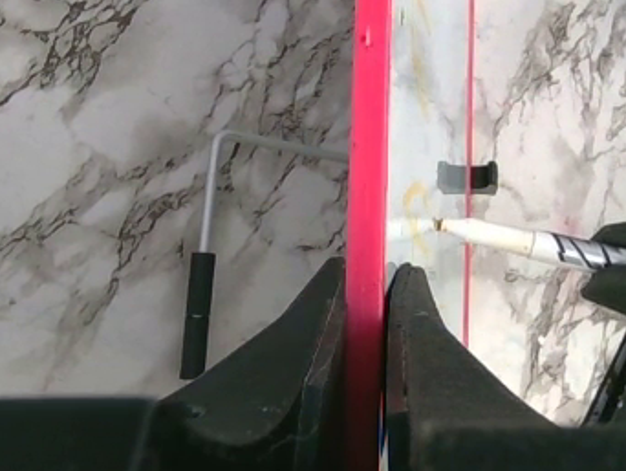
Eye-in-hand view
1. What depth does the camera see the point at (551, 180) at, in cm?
Estimated at 46.1 centimetres.
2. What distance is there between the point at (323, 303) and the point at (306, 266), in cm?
22.4 centimetres
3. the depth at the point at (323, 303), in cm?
Roughly 12.4 centimetres from the viewpoint.
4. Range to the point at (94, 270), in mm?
Maybe 292 millimetres.
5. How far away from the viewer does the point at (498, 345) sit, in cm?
Its depth is about 42.7 centimetres.
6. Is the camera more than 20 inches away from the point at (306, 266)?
no
